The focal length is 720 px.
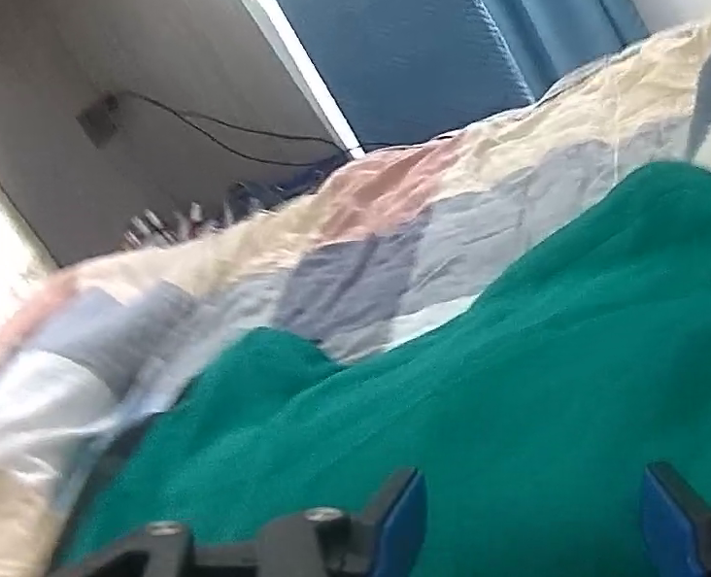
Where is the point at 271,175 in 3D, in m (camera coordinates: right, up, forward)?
(-0.189, 0.245, 1.566)

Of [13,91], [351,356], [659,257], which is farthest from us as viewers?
[13,91]

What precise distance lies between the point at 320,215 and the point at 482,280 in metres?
0.368

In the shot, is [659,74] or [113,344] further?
[113,344]

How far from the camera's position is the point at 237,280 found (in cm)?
86.1

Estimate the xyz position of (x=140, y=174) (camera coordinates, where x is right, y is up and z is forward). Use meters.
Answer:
(-0.497, 0.256, 1.581)

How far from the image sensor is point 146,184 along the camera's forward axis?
1.584m

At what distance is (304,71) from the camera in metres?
1.466

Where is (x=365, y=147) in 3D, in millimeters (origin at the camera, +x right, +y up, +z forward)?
(15, 290, 1473)

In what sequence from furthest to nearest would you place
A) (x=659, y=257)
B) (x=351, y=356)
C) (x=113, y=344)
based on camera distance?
(x=113, y=344) → (x=351, y=356) → (x=659, y=257)

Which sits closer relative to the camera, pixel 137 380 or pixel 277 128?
pixel 137 380

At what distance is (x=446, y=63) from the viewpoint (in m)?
1.327

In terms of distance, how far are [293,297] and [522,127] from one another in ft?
0.924

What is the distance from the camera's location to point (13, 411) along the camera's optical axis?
26.73 inches

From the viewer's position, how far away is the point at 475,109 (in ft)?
4.417

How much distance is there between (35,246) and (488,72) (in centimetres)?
91.2

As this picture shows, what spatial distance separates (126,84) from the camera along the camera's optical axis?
149.6cm

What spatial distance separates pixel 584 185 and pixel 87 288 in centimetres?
64.5

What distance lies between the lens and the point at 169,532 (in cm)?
9.3

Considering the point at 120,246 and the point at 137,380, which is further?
the point at 120,246

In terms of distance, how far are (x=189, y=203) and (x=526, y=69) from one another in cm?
102.3

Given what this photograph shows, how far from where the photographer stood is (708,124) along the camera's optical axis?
0.407 m

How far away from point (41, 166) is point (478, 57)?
0.883 metres
